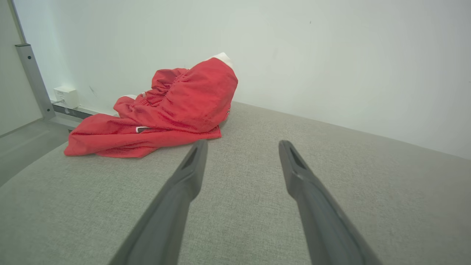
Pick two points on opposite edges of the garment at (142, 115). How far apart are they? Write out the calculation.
Actual span ≈ 26.5 cm
Edge pixels: (68, 136), (234, 91)
Apparent span = √((234 - 68)² + (136 - 91)²) = 172 px
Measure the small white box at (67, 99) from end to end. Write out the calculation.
Actual span ≈ 10.4 cm
Edge pixels: (64, 86), (69, 108)
Apparent span = √((69 - 64)² + (108 - 86)²) = 23 px
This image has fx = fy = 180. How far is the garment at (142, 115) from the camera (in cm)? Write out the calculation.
Distance = focal length × actual span / apparent span = 180 × 26.5 / 172 = 27.7 cm
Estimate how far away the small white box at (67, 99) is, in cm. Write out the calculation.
Distance = focal length × actual span / apparent span = 180 × 10.4 / 23 = 81.4 cm
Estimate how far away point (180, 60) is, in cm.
67.4
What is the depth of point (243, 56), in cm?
62.8
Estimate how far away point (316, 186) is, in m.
0.074
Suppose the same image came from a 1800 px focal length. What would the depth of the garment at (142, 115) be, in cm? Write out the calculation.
Distance = focal length × actual span / apparent span = 1800 × 26.5 / 172 = 277.3 cm
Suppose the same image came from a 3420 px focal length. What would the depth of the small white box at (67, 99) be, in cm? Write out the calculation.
Distance = focal length × actual span / apparent span = 3420 × 10.4 / 23 = 1546.4 cm
